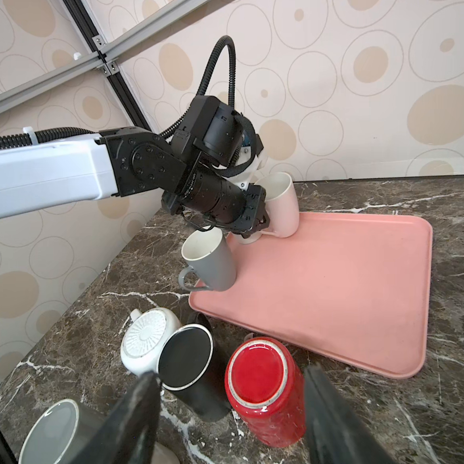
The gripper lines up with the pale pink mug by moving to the right.
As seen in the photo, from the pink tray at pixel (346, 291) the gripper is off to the left.
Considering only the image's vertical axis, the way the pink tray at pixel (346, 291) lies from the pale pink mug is down.
